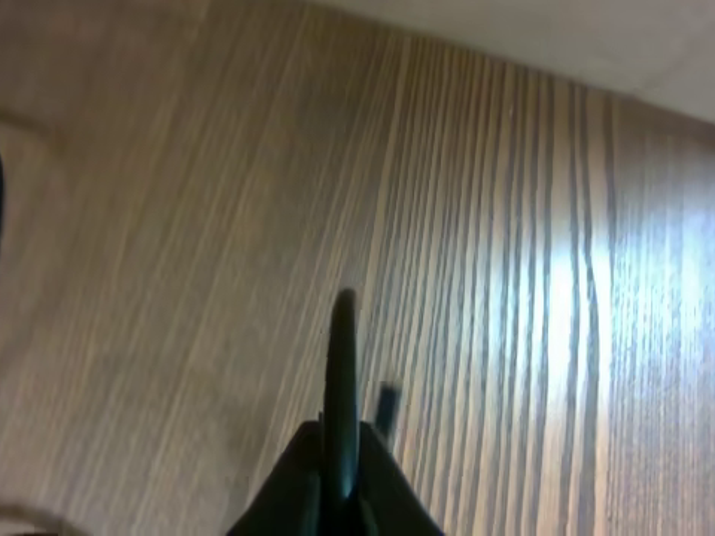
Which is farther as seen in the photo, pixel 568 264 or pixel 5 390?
pixel 568 264

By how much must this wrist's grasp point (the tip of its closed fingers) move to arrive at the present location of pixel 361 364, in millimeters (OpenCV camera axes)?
(5, 14, 150)

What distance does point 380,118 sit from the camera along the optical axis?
0.284m

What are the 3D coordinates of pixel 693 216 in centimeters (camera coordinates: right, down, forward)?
(21.4, -3.3, 31.4)

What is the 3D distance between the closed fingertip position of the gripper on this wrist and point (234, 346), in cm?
15.1

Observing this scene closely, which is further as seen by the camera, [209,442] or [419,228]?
[419,228]

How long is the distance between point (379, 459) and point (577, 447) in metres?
0.224

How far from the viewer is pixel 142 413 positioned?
0.218 metres

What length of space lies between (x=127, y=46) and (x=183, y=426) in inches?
8.15

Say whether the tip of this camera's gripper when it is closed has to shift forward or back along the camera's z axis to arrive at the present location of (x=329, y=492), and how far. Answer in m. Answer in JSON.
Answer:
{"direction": "back", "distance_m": 0.024}

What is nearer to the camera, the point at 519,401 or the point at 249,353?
the point at 249,353

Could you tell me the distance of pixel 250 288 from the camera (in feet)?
0.798

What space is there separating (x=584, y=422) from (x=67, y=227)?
28.5 centimetres

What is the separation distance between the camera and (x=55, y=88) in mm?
248

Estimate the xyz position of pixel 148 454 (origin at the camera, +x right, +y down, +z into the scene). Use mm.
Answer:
(-95, 85, 215)

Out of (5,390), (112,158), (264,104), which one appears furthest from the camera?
(264,104)

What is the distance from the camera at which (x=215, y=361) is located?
0.231 metres

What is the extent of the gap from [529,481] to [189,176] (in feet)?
0.773

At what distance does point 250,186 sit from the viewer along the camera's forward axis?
25.7 cm

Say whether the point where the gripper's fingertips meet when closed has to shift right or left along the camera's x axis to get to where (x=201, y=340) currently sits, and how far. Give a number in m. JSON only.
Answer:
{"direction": "left", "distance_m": 0.072}

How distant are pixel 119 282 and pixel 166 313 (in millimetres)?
27

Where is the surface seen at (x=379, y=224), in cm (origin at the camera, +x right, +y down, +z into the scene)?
(1.2, -2.4, 26.7)

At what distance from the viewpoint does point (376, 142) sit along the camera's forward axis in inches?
10.99

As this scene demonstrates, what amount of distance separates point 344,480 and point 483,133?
0.866 feet

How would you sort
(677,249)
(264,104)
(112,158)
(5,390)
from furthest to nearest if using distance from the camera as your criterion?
(677,249) > (264,104) > (112,158) > (5,390)

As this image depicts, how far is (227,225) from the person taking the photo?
0.249m

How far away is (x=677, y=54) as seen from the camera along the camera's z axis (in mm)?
295
